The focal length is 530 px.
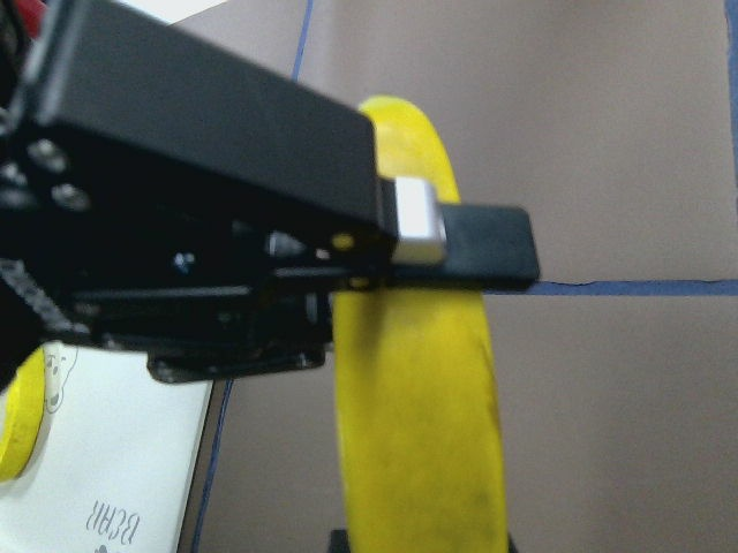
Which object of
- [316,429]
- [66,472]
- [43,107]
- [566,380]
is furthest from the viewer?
[66,472]

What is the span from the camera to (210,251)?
114 mm

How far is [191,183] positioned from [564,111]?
0.37 metres

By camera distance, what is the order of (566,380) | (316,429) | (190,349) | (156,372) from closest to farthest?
(190,349) < (156,372) < (566,380) < (316,429)

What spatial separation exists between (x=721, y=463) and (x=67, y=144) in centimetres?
33.7

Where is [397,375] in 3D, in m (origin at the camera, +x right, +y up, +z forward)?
(0.006, -0.024, 0.125)

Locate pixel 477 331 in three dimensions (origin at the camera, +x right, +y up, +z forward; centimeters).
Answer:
(2.6, -1.4, 13.0)

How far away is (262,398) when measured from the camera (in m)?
0.47

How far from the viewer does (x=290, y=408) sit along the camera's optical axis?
451mm

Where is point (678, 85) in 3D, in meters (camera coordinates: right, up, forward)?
(0.208, 0.128, 0.359)

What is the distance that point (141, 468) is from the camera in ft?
1.71

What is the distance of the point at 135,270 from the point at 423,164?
0.08 metres

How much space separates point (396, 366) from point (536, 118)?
339 mm

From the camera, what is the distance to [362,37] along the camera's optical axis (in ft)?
1.78

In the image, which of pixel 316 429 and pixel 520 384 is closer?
pixel 520 384

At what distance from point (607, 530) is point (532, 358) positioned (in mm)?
108

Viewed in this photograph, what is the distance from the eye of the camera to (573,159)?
38.3 cm

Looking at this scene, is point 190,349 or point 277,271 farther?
point 190,349

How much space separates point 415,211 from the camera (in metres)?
0.12

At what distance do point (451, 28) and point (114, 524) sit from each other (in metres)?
0.57

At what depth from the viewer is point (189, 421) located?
0.51 metres

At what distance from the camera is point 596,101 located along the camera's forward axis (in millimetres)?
387
